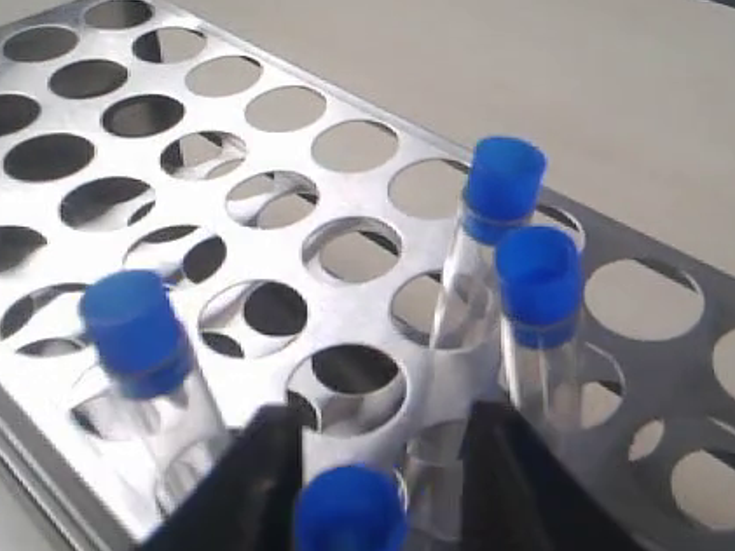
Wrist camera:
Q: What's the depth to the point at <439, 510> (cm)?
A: 13.5 cm.
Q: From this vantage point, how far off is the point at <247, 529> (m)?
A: 0.085 m.
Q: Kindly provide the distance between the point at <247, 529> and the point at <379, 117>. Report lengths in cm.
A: 14.4 cm.
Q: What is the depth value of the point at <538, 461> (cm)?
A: 9.9 cm.
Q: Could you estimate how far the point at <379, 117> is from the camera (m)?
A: 0.213 m.
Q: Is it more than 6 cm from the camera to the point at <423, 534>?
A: Yes.
